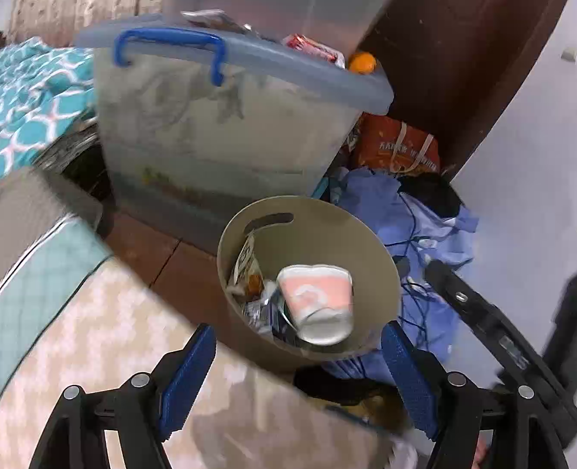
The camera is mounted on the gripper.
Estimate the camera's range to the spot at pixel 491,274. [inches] About 22.4 inches.
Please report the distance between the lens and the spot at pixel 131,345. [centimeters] 15.3 centimeters from the camera.
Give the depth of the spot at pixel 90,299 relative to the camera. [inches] About 6.4 inches.
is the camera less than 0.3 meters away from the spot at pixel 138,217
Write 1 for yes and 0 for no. 0
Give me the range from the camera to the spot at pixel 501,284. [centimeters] 51.6 centimeters, roughly.
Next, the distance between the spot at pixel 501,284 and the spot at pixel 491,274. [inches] roughly 2.2 inches
